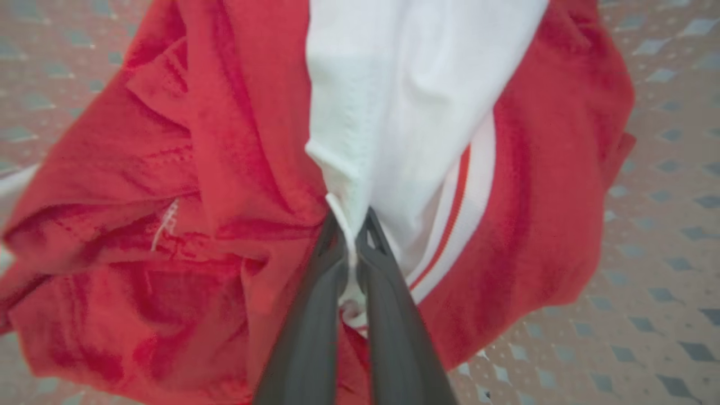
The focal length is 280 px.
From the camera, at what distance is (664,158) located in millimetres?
103

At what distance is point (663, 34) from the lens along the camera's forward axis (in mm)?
94

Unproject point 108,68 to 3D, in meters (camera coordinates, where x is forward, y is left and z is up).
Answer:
(0.102, 0.098, 0.049)

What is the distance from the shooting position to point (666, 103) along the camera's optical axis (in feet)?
0.333

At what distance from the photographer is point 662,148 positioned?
0.340 feet

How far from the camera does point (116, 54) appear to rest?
102 millimetres

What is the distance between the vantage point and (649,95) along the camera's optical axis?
10.7 cm

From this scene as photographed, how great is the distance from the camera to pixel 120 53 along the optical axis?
10.3 centimetres

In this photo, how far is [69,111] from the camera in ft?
0.328

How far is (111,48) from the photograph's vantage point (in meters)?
0.099

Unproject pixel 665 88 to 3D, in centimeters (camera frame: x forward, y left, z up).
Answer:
(10.1, -11.9, 4.2)
